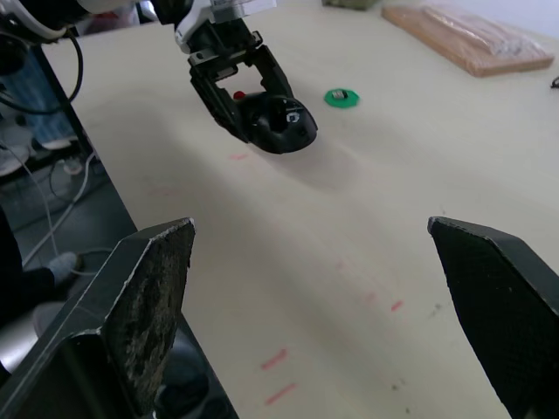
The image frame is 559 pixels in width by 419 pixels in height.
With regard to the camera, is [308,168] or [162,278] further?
[308,168]

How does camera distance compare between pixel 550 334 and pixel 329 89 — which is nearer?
pixel 550 334

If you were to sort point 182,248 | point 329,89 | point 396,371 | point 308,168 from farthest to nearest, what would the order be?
point 329,89
point 308,168
point 396,371
point 182,248

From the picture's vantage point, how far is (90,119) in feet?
1.451

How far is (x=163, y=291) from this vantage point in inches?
3.03

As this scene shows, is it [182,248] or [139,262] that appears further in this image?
[182,248]

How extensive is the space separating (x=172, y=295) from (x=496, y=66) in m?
0.581

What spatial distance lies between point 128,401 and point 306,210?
262mm

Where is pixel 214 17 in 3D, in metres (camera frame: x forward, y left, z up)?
(0.298, 0.056, 0.168)

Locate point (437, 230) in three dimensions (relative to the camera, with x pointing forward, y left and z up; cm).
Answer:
(9.4, -4.4, -0.7)

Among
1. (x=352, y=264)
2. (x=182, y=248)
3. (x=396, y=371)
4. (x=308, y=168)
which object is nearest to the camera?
(x=182, y=248)

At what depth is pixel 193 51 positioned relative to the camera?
32.8cm

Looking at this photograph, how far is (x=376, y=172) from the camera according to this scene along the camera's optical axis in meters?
0.353

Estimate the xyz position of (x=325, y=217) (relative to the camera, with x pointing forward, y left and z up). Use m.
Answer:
(0.308, -0.043, -0.010)

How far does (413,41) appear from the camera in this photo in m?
0.599

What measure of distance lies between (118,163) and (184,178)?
87mm

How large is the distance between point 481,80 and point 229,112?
394 mm

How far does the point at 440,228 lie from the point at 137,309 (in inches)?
3.07

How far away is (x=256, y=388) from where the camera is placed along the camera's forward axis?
0.217 m

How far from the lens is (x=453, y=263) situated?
0.088m

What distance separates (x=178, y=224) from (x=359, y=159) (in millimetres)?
306

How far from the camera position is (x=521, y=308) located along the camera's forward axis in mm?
64

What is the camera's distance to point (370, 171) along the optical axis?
0.354 metres
